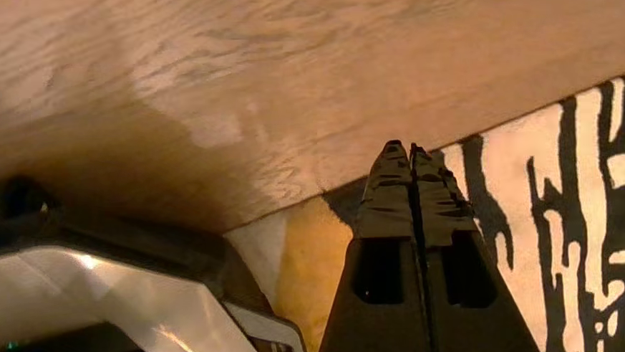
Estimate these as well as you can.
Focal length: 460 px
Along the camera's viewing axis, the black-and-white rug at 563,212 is 81 centimetres out.
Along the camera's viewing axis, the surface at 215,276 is 50 centimetres out.
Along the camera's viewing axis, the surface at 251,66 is 65 centimetres out.
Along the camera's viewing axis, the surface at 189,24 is 62 centimetres out.
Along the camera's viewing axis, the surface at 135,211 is 70 centimetres out.
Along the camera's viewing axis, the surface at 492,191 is 77 centimetres out.
